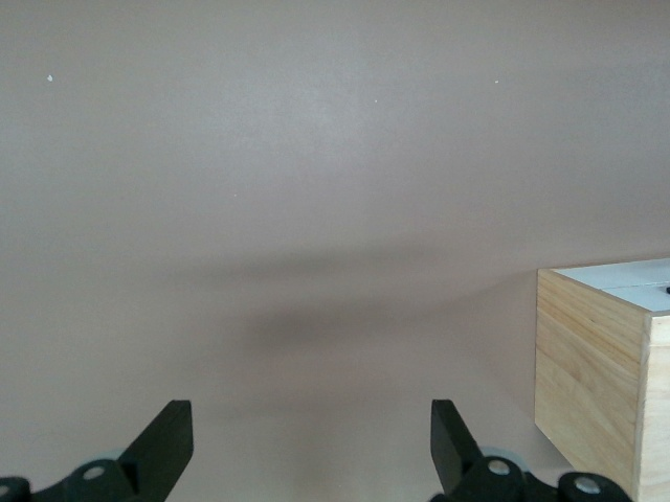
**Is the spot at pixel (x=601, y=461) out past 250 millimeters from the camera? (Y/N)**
Y

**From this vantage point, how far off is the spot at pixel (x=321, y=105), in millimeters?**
Somewhere near 517 millimeters.

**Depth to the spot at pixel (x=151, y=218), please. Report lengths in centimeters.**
Close to 53.4 centimeters.

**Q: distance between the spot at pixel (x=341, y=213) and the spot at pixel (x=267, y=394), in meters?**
It comes to 0.290 meters.

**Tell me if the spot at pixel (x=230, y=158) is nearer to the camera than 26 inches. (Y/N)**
Y

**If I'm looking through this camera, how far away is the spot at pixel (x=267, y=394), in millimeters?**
602 millimeters.

